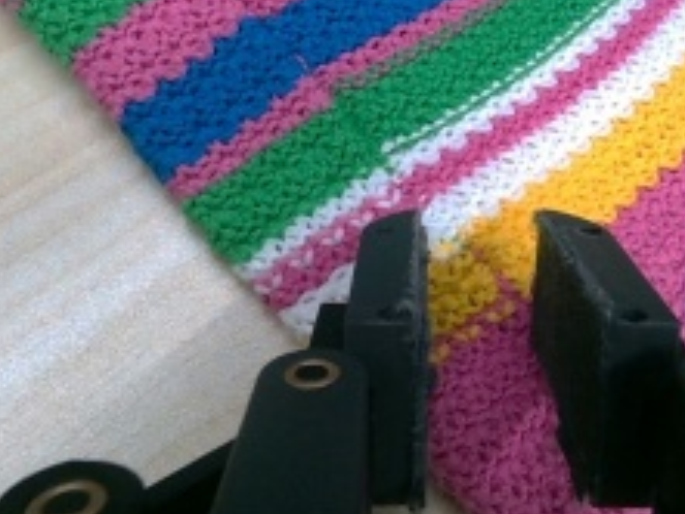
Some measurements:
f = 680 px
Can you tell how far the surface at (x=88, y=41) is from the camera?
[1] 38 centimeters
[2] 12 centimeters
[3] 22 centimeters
2
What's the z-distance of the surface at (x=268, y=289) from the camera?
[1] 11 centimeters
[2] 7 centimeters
1
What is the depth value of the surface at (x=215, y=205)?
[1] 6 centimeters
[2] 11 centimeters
2
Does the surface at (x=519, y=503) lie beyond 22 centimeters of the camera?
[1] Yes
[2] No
2
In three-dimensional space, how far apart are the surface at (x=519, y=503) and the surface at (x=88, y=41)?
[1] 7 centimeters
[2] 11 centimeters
2
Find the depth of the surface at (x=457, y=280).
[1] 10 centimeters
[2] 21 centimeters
1
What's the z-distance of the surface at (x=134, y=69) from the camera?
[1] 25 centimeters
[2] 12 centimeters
2
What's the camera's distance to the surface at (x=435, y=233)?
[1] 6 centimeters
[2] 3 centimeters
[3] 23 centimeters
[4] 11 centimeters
4
